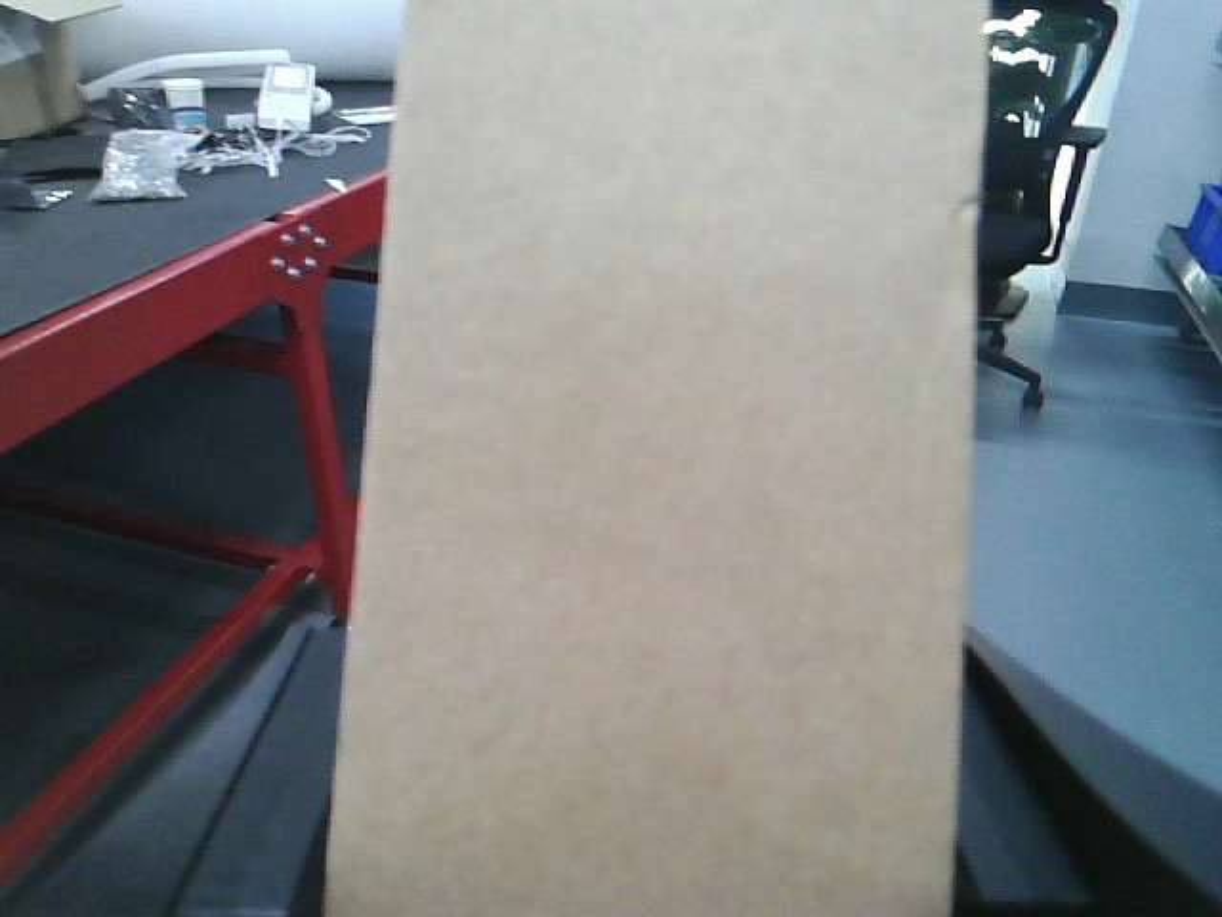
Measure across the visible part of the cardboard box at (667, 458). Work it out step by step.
Real size ≈ 5.0 cm
Edges: (364, 446), (969, 471)
Apparent size = √((969 − 364)² + (471 − 446)²) = 606 px
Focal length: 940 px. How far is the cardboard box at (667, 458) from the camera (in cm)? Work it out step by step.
Depth = focal length × real size / apparent size = 940 × 5.0 / 606 = 7.8 cm
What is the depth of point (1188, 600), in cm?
164.5
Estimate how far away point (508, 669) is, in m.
0.079
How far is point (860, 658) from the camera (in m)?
0.078
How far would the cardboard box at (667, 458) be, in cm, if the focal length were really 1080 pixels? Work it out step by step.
Depth = focal length × real size / apparent size = 1080 × 5.0 / 606 = 8.9 cm
